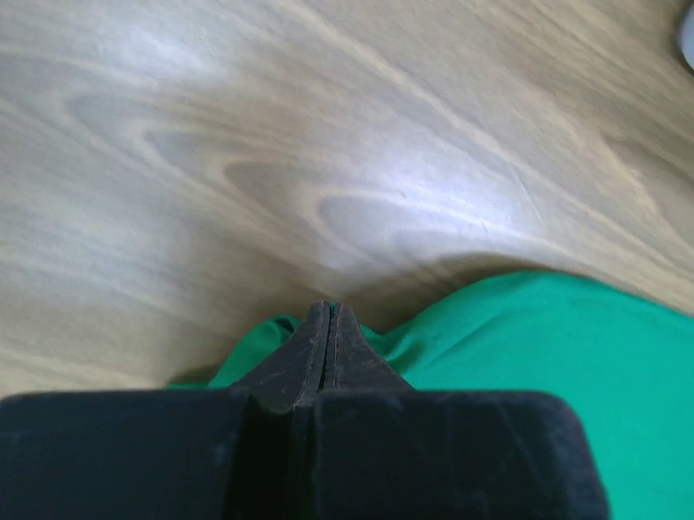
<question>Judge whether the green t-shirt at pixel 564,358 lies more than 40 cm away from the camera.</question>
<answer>no</answer>
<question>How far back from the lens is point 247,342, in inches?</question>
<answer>6.5 in</answer>
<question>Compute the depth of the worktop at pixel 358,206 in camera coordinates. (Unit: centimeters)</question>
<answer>16.4 cm</answer>
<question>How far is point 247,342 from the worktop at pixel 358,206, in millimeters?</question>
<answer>69 mm</answer>
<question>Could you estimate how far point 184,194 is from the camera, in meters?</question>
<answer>0.147 m</answer>
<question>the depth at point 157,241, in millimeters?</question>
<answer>151 mm</answer>
